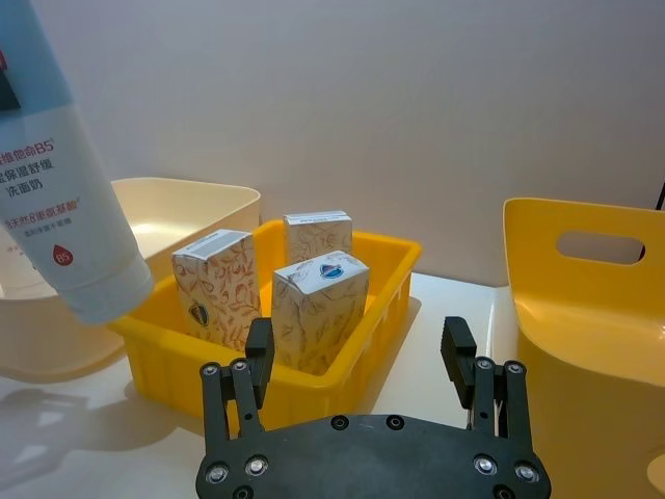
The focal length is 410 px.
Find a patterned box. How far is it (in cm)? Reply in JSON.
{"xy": [215, 267], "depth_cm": 30.8}
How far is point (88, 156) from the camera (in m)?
0.205
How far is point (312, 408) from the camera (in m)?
0.235
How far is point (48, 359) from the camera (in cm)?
31.5
